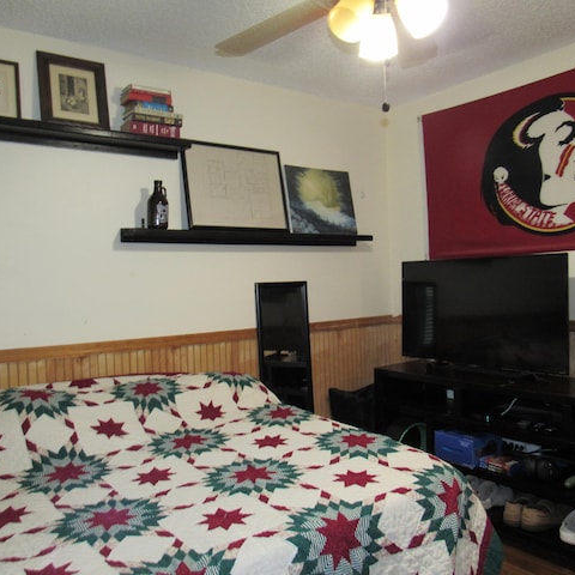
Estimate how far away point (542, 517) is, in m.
2.520
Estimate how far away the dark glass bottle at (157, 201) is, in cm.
268.4
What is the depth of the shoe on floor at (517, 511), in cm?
261.3
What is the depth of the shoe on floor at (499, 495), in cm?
278.5
